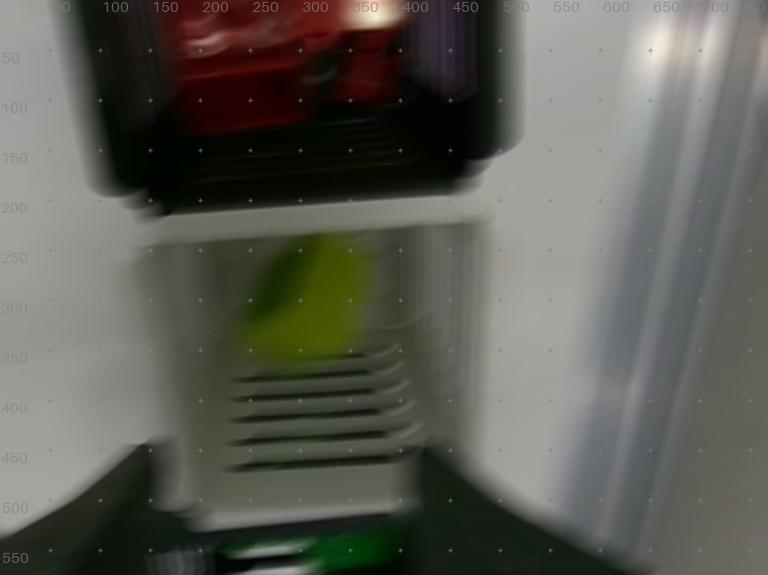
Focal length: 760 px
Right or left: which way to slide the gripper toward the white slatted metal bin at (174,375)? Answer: left
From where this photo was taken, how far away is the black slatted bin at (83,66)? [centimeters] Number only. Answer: 14.8
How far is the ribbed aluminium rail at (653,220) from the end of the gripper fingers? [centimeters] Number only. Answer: 21.6
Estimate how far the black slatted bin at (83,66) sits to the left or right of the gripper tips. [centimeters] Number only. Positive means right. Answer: -3.9
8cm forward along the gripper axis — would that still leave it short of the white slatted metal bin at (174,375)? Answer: no
